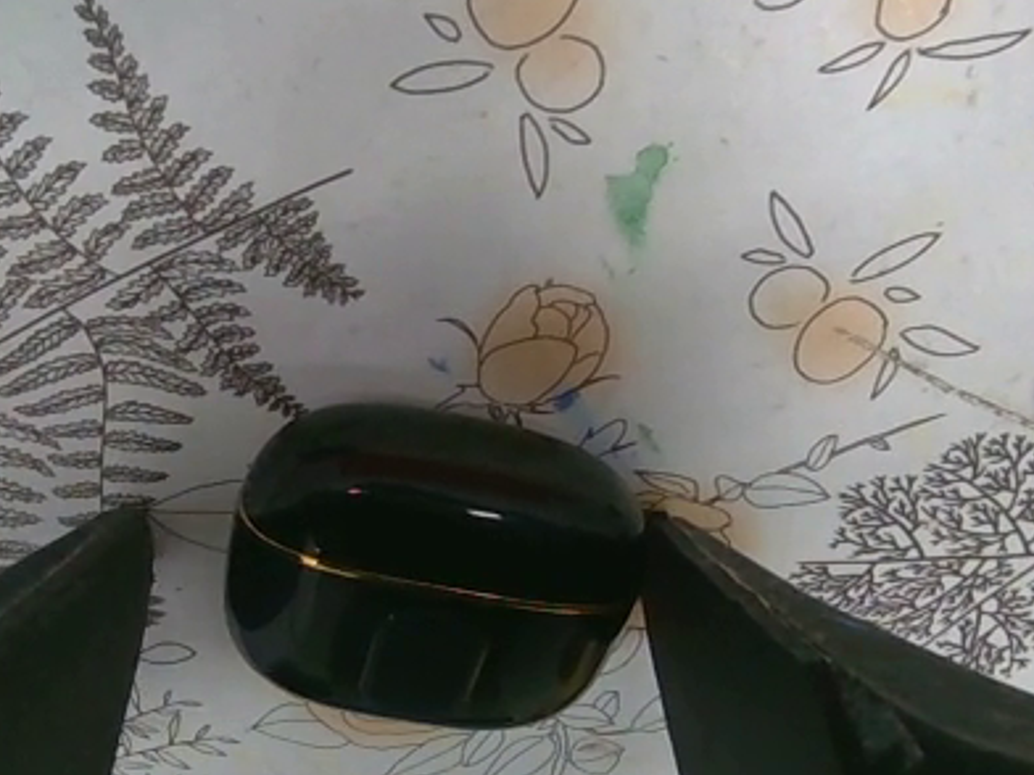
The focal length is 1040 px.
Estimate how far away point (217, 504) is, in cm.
14.8
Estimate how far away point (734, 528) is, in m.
0.15
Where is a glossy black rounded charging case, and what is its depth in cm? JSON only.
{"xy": [436, 604], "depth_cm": 12.7}
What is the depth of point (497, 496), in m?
0.12
